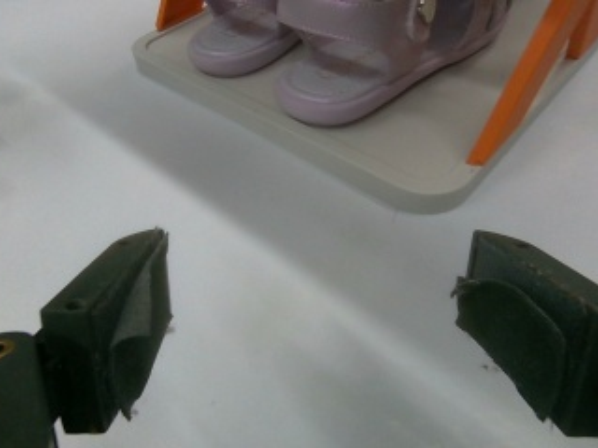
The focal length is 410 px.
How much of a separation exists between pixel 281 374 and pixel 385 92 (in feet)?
0.470

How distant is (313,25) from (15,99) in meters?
0.209

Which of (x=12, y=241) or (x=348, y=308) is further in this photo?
(x=12, y=241)

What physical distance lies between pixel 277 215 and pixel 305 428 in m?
0.088

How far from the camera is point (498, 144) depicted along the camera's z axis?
6.95 inches

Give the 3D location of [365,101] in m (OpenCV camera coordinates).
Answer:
(0.032, -0.060, 0.200)

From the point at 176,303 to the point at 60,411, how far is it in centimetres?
9.2

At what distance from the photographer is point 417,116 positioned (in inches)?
8.16

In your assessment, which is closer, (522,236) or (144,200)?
(522,236)

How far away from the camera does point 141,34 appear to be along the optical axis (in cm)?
30.9

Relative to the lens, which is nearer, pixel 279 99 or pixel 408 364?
pixel 408 364

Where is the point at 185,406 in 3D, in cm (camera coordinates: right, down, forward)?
(-3.7, 6.0, 13.2)

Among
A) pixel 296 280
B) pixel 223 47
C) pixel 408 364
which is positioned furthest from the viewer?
pixel 223 47

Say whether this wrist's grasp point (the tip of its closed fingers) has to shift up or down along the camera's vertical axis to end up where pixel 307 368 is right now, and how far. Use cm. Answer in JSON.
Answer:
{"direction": "down", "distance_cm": 4.2}

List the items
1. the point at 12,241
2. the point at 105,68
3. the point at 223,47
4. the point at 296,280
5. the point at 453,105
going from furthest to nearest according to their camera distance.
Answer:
the point at 105,68, the point at 223,47, the point at 453,105, the point at 12,241, the point at 296,280

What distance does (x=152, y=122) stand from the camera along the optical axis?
23.3 cm

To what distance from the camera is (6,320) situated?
0.155 meters

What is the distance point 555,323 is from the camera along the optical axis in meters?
0.073

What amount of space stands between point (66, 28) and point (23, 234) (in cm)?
22.9

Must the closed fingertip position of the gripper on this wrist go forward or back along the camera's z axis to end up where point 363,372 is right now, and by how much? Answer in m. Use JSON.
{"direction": "forward", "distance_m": 0.023}

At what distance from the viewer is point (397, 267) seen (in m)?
0.161

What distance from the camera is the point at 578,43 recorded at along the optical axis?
21.4cm

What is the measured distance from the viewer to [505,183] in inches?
7.30

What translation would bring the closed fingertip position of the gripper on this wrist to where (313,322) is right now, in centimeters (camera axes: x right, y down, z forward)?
(0.2, 2.9, 3.6)

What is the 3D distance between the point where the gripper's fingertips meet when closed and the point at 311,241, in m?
0.059

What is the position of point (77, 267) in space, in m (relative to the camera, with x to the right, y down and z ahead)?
(-0.095, 0.019, 0.169)

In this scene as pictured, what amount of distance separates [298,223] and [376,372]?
70mm
